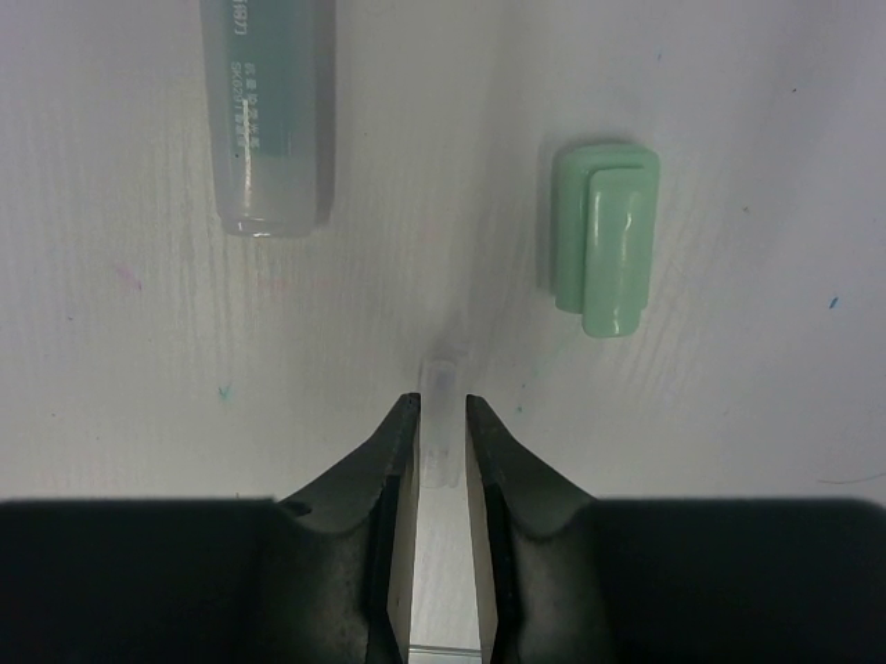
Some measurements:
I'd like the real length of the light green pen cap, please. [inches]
1.8 inches.
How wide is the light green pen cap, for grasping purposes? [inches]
0.9 inches.
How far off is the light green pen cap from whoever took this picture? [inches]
4.8 inches.
